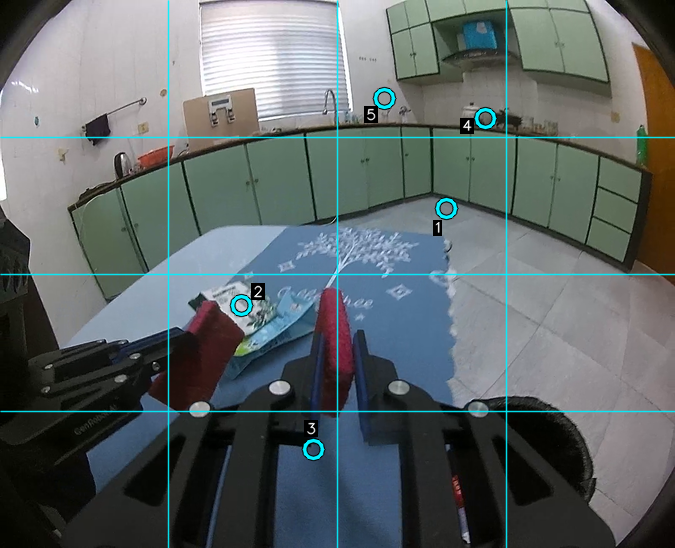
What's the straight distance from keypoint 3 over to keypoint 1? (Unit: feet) 7.6 ft
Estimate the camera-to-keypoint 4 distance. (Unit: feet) 6.5 ft
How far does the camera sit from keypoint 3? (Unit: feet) 0.5 ft
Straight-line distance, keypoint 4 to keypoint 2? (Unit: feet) 9.5 ft
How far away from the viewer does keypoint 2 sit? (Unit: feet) 0.9 ft
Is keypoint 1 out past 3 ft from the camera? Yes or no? yes
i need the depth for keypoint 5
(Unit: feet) 7.6 ft
